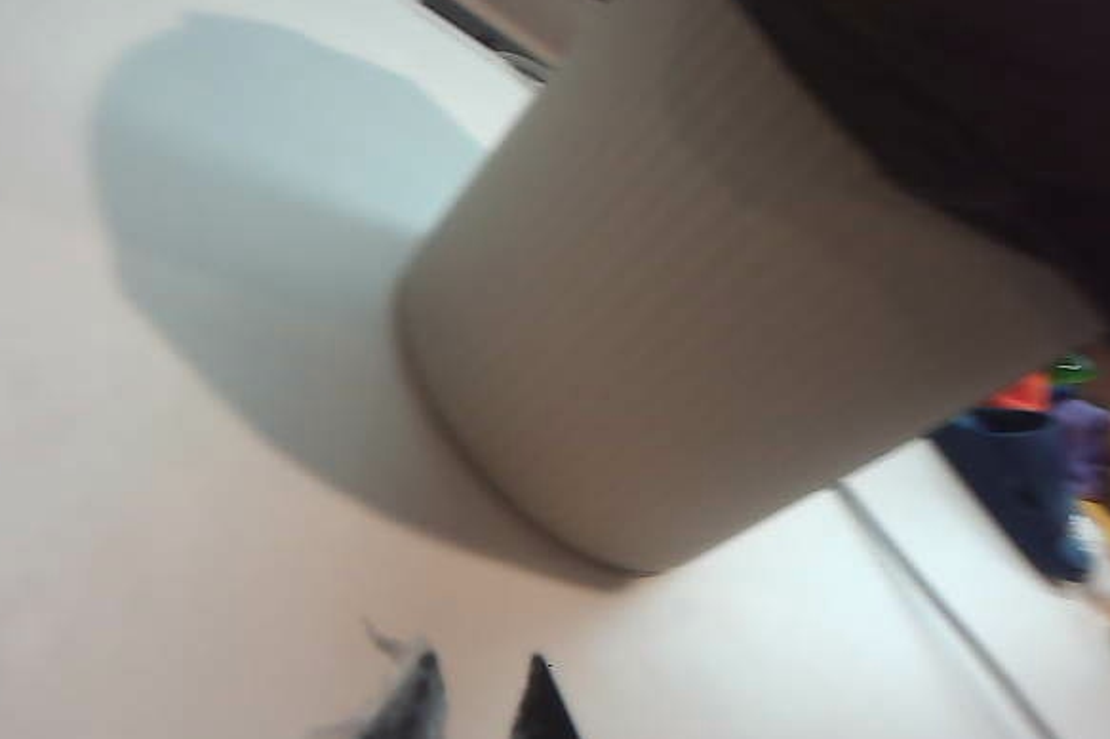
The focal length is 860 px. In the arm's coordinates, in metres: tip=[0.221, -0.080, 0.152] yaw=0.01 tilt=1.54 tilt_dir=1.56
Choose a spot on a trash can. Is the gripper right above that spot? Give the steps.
Trash can: pixel (701, 303)
Where the gripper would land: below the picture
Gap right in the picture ≈ 0.065 m
Gap up in the picture ≈ 0.166 m
Picture right, in the arm's axes = (cos(yaw), sin(yaw)) = (cos(0.01), sin(0.01)) = (1.000, 0.010)
Picture up, in the arm's axes = (-sin(yaw), cos(yaw)) = (-0.010, 1.000)
Move = gap right × picture right + gap up × picture up = 0.065 × (1.000, 0.010) + 0.166 × (-0.010, 1.000) = (0.063, 0.167) m
Target = tip + move = (0.221, -0.080) + (0.063, 0.167) = (0.284, 0.087) m
Distance to move = √(0.063² + 0.167²) = 0.178 m
Lined up (within 0.02 m)? 0.178 ≥ 0.02, so no
